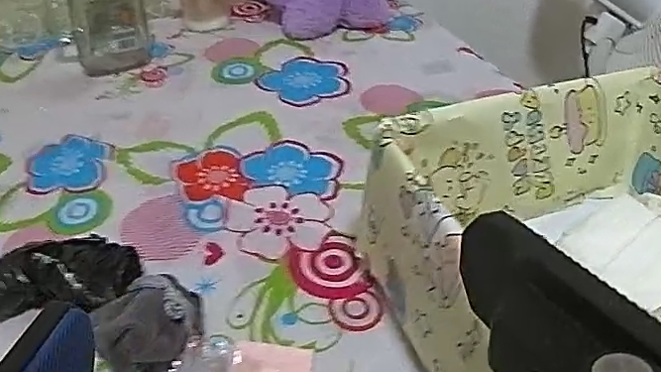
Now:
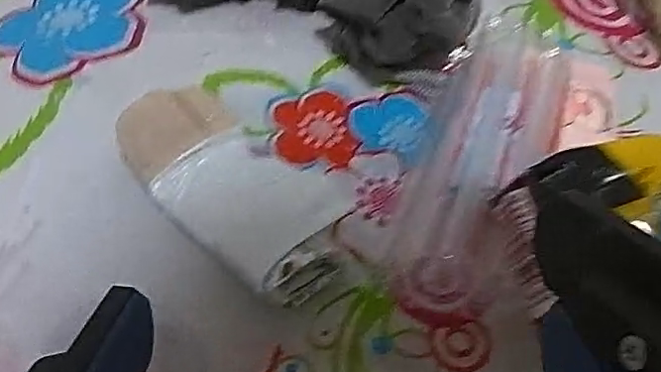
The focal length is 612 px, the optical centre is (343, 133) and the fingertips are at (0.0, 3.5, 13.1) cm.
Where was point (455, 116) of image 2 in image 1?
out of view
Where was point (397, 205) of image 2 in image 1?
out of view
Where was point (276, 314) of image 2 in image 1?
out of view
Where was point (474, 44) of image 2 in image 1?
[184, 358]
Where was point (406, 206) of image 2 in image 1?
out of view
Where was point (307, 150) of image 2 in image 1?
out of view
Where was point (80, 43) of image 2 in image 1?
out of view
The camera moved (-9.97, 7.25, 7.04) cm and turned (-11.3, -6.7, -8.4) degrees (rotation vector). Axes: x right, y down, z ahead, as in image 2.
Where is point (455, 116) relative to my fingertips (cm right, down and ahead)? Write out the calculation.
Same point in image 1: out of view, so can't triangulate
Depth by eye ≈ 18.4 cm
Right of the camera = (x - centre x) · depth / focal length = (455 - 343) · 18.4 / 612 = 3.4 cm
Down from the camera = (y - centre y) · depth / focal length = (116 - 133) · 18.4 / 612 = -0.5 cm
Offset = (right, down, depth) - fingertips = (3.4, -0.5, 18.4) - (0.0, 3.5, 13.1) = (3.4, -4.0, 5.3) cm
Between the fingers? no
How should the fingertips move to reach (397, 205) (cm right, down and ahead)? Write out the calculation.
Same point in image 1: out of view, so can't triangulate
Depth by eye ≈ 18.0 cm
Right of the camera = (x - centre x) · depth / focal length = (397 - 343) · 18.0 / 612 = 1.6 cm
Down from the camera = (y - centre y) · depth / focal length = (205 - 133) · 18.0 / 612 = 2.1 cm
Offset = (right, down, depth) - fingertips = (1.6, 2.1, 18.0) - (0.0, 3.5, 13.1) = (1.6, -1.4, 4.9) cm
Between the fingers? no
